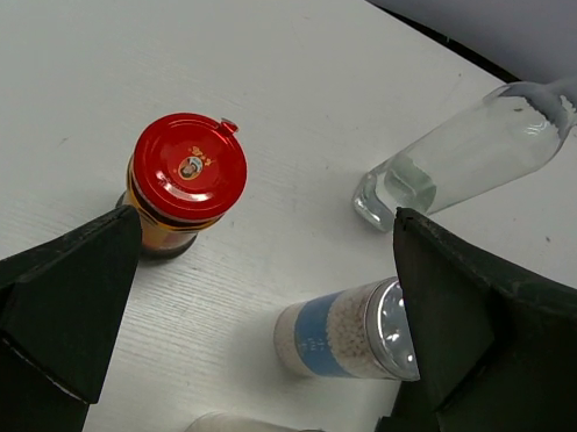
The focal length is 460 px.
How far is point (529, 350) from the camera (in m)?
0.07
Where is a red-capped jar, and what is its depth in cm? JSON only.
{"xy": [186, 177], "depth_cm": 25.4}
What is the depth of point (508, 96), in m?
0.31
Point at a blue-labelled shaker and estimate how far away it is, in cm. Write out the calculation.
Location: (339, 339)
Opposite edges: (332, 294), (350, 377)
Size in pixels = sqrt((350 - 332)**2 + (377 - 294)**2) = 85 px
Actual size ~ 5.3 cm
Distance from the camera = focal length * actual size / size in pixels = 460 * 5.3 / 85 = 28.7 cm
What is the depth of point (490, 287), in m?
0.08
